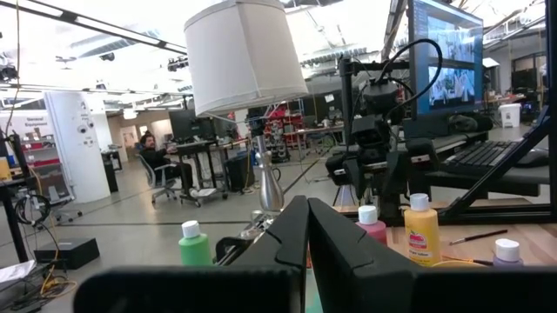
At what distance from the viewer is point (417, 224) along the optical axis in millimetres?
409

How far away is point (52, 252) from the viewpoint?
256.4 centimetres

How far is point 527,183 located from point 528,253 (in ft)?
0.96

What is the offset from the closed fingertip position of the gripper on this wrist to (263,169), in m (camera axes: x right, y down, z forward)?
(-0.051, 0.006, 0.547)

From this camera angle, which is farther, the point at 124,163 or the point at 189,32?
the point at 124,163

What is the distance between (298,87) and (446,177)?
451 millimetres

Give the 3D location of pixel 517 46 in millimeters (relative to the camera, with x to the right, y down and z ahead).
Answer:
(3214, -1534, 3792)

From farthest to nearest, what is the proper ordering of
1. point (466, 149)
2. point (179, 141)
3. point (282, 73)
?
point (179, 141), point (466, 149), point (282, 73)

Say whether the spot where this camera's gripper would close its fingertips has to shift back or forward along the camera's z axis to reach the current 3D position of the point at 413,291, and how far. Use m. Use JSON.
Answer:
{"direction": "back", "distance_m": 0.073}

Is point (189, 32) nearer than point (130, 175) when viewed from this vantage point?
Yes

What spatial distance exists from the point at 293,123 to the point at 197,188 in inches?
73.41

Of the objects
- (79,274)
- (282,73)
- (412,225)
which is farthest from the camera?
(79,274)

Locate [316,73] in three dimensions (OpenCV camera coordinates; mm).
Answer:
(574, -1396, 4585)

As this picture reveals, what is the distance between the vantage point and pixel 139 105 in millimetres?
4911

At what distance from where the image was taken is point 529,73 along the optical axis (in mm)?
3684

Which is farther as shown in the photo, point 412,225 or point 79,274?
point 79,274

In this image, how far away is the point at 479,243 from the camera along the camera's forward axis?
0.46m

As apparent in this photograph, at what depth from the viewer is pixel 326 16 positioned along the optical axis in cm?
421.8

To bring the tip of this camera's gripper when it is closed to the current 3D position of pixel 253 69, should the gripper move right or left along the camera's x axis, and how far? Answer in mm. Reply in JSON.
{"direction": "left", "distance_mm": 54}

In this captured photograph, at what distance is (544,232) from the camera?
443mm

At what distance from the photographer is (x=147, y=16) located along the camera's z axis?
3.60 metres

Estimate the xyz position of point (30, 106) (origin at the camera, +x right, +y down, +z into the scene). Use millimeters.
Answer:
(-3860, -810, 4286)

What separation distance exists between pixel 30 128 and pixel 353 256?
222.55 inches

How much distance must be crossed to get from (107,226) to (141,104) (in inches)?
96.48

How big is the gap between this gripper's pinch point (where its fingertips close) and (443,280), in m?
0.07

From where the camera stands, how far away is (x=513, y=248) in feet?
1.03

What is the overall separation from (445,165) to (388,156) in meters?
0.36
